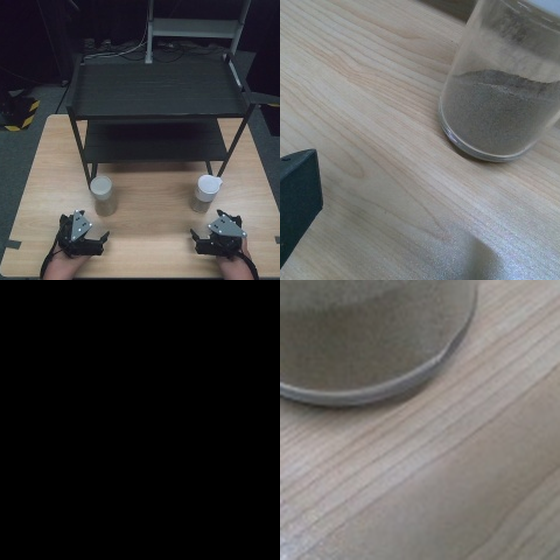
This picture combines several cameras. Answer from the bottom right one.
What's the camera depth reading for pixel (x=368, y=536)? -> 0.159 m
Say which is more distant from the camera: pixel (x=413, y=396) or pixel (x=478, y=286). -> pixel (x=478, y=286)
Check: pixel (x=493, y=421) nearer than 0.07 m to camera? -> no
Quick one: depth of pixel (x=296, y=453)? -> 0.173 m
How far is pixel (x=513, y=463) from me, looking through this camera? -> 0.172 m
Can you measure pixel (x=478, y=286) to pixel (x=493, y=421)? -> 0.062 m
